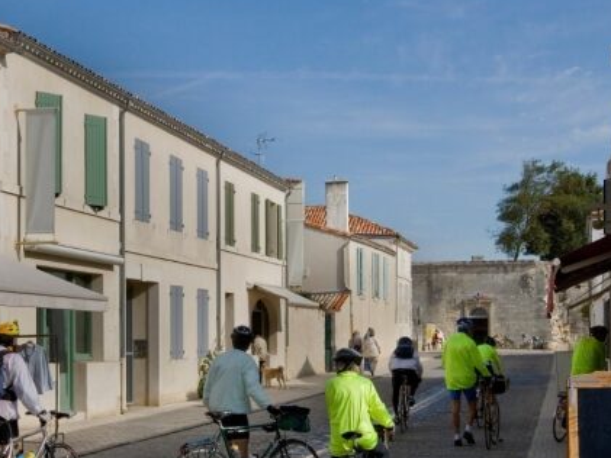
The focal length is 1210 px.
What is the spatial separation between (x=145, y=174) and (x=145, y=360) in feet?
11.8

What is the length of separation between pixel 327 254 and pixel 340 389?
1233 inches

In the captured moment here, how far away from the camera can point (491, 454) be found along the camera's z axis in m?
14.8

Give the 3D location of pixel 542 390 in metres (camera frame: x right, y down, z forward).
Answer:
(5.79, 3.97, 29.63)

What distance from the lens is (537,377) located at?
35.6m

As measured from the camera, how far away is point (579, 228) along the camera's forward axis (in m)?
63.4

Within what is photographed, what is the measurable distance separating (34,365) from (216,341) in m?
14.6

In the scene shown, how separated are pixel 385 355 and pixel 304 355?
9.85 meters

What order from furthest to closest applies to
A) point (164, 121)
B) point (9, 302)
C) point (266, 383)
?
1. point (266, 383)
2. point (164, 121)
3. point (9, 302)

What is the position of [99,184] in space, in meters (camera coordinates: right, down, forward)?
(-3.43, -0.73, 20.06)

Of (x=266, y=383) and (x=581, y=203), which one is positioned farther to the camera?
(x=581, y=203)

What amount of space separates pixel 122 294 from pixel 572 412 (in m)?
13.7

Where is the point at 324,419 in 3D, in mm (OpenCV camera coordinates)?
(314, 3182, 19990)

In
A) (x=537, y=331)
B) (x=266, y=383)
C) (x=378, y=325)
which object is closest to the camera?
(x=266, y=383)

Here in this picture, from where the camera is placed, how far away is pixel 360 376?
9.35 meters

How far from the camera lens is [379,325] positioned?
45.8m

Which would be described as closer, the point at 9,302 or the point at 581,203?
the point at 9,302

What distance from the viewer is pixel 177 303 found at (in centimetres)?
2440

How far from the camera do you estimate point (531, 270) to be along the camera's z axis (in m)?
57.8

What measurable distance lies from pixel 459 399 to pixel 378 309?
29.6m

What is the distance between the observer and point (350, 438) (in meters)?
8.85

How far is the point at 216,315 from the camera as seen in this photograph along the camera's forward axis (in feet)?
89.8

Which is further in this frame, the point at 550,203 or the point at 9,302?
the point at 550,203
